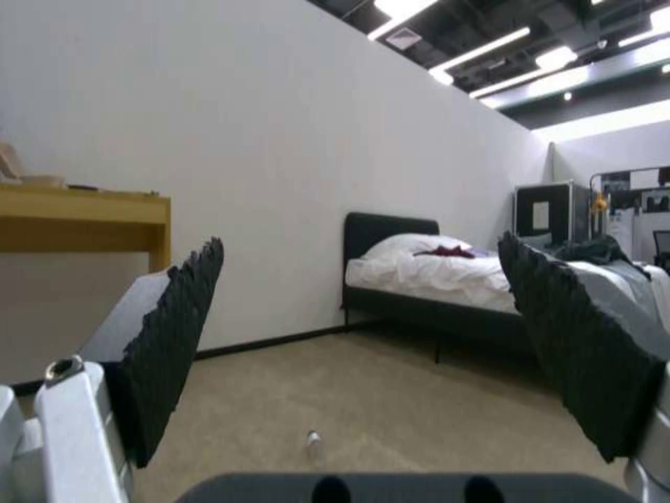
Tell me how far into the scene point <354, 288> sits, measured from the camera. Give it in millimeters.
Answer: 3035 mm
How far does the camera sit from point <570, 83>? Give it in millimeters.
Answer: 6927 mm
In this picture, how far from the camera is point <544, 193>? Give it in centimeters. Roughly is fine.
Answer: 487 cm
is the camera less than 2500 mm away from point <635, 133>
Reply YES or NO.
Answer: NO
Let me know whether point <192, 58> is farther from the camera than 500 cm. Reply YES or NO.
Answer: NO
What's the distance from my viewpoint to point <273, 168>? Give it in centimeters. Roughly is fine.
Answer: 265 cm
